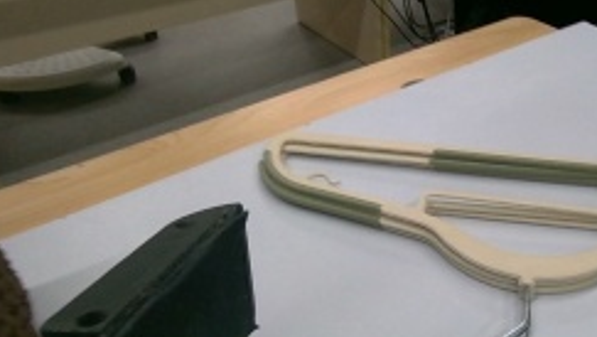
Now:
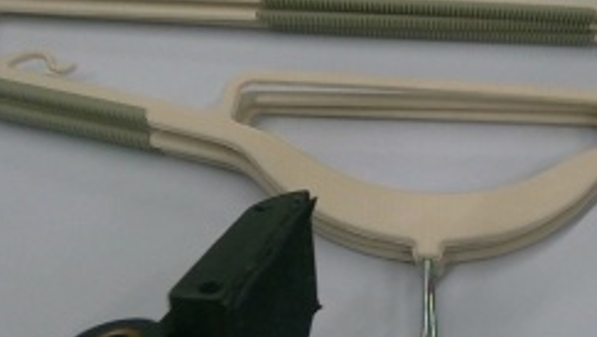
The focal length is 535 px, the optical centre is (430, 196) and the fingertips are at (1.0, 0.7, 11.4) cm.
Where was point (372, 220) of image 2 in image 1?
[498, 265]
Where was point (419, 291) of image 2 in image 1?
[520, 304]
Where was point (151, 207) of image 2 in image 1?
[380, 254]
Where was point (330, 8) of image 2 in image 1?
[471, 160]
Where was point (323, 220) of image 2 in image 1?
[471, 264]
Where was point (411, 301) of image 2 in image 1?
[516, 309]
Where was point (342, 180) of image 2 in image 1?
[482, 246]
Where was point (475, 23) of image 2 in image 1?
[553, 172]
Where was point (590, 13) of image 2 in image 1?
out of view
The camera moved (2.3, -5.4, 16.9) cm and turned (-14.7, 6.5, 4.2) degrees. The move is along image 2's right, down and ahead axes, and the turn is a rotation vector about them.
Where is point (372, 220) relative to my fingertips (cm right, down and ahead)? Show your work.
Same point in image 1: (498, 265)
Lens distortion: small
Corrected for the turn = (498, 265) rotated by (14.7, -6.5, -4.2) degrees = (436, 124)
Parallax in y = 124 - 220 = -96 px
Pixels from centre = 124 - 196 = -72 px
Depth = (focal length * move down - pixels from centre * move ahead) / parallax = (535 * (-5.4) - (-72) * 16.9) / (-96) = (-2889 - (-1216.8)) / (-96) = -1672.2 / (-96) = 17.4 cm
Right of the camera = (x - centre x) * depth / focal length = (372 - 430) * 17.4 / 535 = -1.9 cm
Down from the camera = (y - centre y) * depth / focal length = (220 - 196) * 17.4 / 535 = 0.8 cm
Offset = (right, down, depth) - fingertips = (-1.9, 0.8, 17.4) - (1.0, 0.7, 11.4) = (-2.9, 0.1, 6.0) cm
If I closed now, would that point be between the fingertips? no
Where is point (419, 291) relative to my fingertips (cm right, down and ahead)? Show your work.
Same point in image 1: (520, 304)
Lens distortion: small
Corrected for the turn = (520, 304) rotated by (14.7, -6.5, -4.2) degrees = (460, 160)
Parallax in y = 160 - 291 = -131 px
Pixels from centre = 160 - 196 = -36 px
Depth = (focal length * move down - pixels from centre * move ahead) / parallax = (535 * (-5.4) - (-36) * 16.9) / (-131) = (-2889 - (-608.4)) / (-131) = -2280.6 / (-131) = 17.4 cm
Right of the camera = (x - centre x) * depth / focal length = (419 - 430) * 17.4 / 535 = -0.4 cm
Down from the camera = (y - centre y) * depth / focal length = (291 - 196) * 17.4 / 535 = 3.1 cm
Offset = (right, down, depth) - fingertips = (-0.4, 3.1, 17.4) - (1.0, 0.7, 11.4) = (-1.4, 2.4, 6.0) cm
If I closed now, would that point be between the fingertips? no
